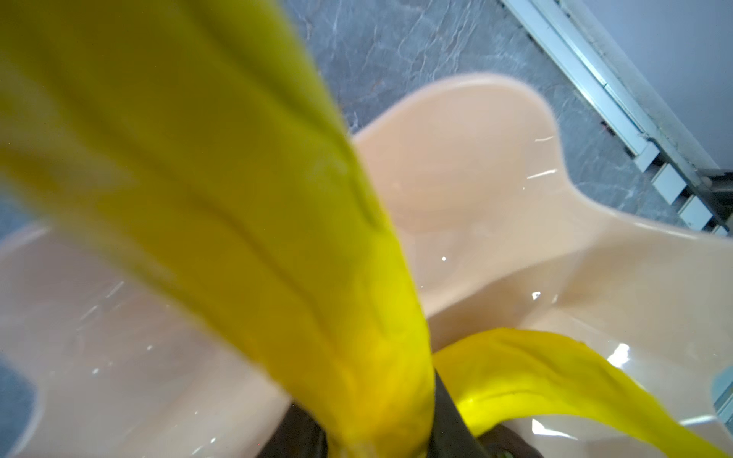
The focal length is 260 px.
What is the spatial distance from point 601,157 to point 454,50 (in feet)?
0.298

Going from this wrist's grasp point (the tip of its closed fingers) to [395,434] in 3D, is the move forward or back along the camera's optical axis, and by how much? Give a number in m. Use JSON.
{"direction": "back", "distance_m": 0.034}

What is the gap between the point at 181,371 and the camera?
0.391 feet

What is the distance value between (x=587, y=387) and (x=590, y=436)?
0.038m

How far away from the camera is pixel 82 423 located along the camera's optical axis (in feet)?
0.383

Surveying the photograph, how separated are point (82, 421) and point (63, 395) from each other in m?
0.014

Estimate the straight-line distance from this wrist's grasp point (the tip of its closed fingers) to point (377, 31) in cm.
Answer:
13.0

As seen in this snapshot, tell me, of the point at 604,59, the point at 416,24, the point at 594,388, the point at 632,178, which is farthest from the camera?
the point at 604,59

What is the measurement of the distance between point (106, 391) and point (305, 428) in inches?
4.69

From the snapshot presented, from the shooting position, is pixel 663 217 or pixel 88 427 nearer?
pixel 88 427

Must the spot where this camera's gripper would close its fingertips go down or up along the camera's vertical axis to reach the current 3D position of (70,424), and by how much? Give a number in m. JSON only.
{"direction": "down", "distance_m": 0.035}

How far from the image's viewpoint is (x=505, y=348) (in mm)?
103

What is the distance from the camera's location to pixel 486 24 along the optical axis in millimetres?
119

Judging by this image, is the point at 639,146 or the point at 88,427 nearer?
the point at 88,427

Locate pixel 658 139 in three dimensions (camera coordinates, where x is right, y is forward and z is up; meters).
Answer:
(0.211, 0.188, 0.056)

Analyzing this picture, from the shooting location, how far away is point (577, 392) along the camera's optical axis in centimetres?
9.4

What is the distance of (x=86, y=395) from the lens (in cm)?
11.5

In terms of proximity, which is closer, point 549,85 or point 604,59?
point 549,85

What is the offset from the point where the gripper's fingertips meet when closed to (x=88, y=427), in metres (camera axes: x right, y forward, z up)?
(-0.127, 0.023, -0.038)

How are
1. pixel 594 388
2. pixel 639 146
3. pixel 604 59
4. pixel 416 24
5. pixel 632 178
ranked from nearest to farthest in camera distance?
pixel 594 388 < pixel 416 24 < pixel 632 178 < pixel 639 146 < pixel 604 59

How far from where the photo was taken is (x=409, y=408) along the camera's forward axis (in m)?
0.062

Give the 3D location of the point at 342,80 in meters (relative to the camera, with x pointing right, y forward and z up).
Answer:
(-0.012, 0.114, 0.058)

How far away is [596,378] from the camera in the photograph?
95mm

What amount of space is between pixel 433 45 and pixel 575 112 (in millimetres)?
77

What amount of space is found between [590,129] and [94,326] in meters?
0.247

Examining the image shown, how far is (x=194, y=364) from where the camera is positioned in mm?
120

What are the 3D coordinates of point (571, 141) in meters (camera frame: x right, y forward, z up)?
(0.099, 0.127, 0.037)
